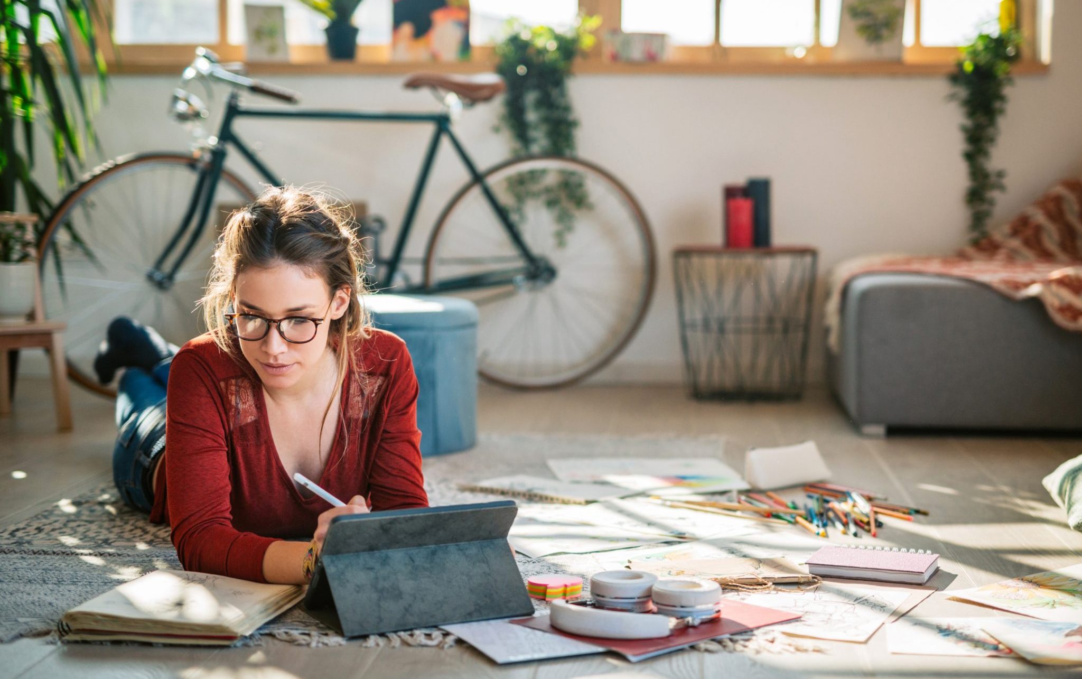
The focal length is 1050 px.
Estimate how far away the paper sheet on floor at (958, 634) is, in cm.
129.0
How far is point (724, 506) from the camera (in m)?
2.01
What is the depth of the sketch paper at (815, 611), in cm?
141.0
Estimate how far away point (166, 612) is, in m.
1.28
